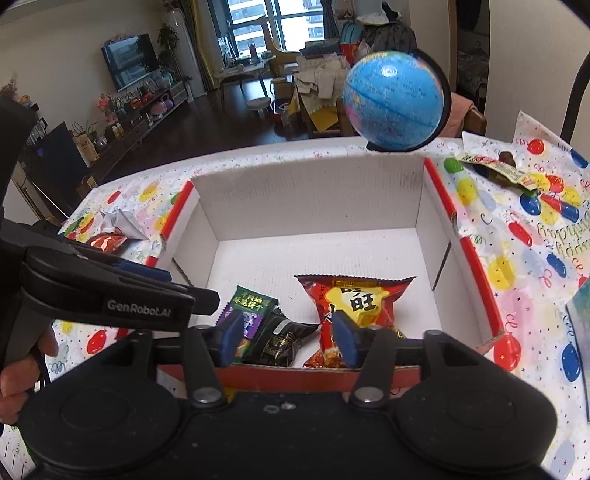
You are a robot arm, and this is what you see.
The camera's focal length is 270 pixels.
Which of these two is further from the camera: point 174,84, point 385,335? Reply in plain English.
That would be point 174,84.
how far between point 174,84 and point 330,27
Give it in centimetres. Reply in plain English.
Somewhere around 267.2 centimetres.
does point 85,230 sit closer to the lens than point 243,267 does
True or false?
False.
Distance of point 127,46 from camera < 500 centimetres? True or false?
True.
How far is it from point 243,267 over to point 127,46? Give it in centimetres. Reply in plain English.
~416.3 centimetres
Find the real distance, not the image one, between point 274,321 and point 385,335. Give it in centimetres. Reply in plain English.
18.7 centimetres or so.
